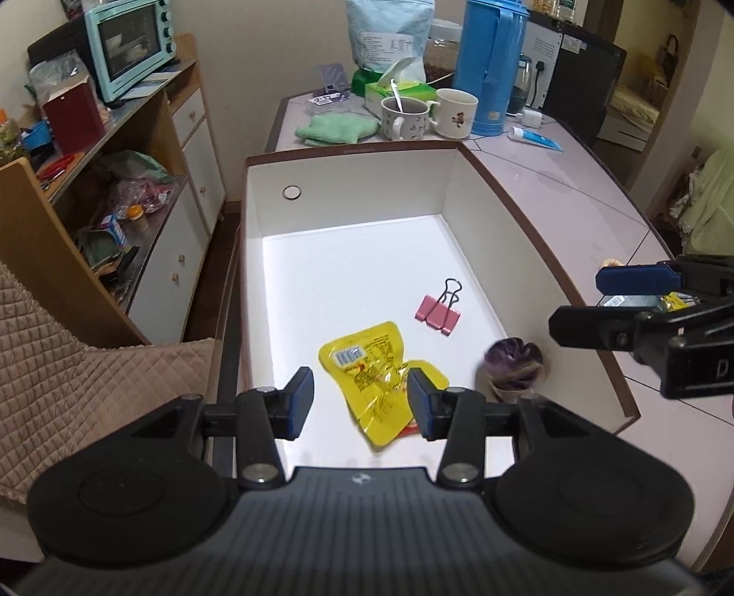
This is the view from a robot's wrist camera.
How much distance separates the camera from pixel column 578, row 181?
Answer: Estimated at 562 millimetres.
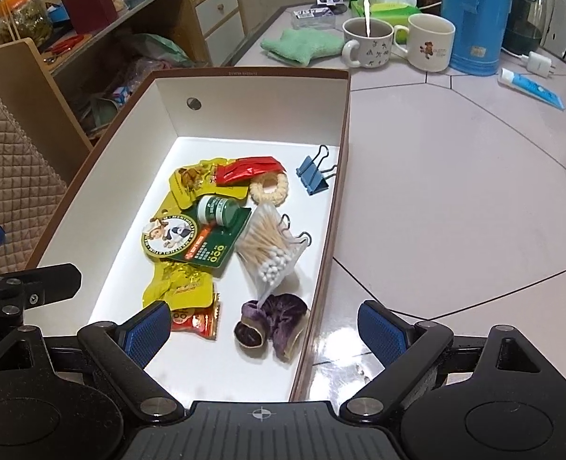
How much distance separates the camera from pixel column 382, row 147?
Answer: Estimated at 439 millimetres.
